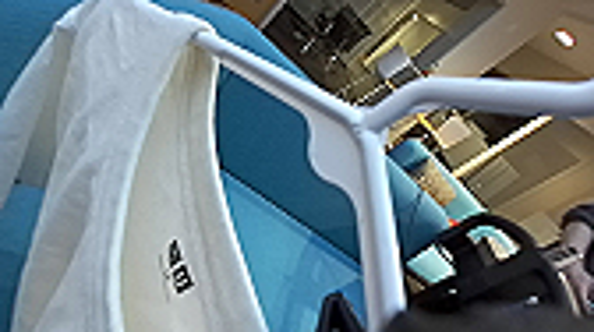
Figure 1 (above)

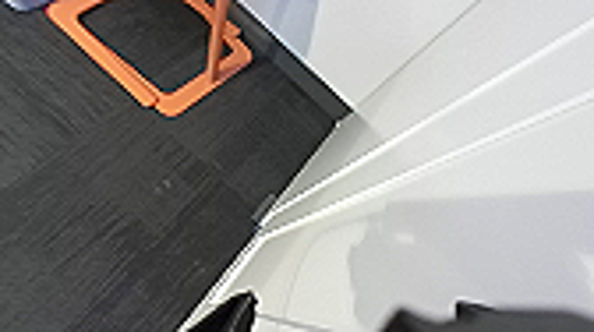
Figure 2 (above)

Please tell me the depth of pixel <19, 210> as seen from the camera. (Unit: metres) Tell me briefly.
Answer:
Depth: 0.74m.
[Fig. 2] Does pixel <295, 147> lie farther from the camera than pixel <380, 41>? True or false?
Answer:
True.
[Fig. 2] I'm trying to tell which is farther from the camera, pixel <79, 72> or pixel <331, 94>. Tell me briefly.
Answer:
That's pixel <331, 94>.
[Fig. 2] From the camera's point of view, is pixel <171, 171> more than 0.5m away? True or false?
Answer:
True.
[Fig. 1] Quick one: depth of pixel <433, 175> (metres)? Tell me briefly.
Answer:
Roughly 1.77m from the viewpoint.
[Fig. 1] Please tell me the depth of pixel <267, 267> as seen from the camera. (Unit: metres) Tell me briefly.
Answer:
Pixel <267, 267> sits about 0.76m away.
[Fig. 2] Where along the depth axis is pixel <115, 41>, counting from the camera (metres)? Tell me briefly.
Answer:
Around 0.97m.
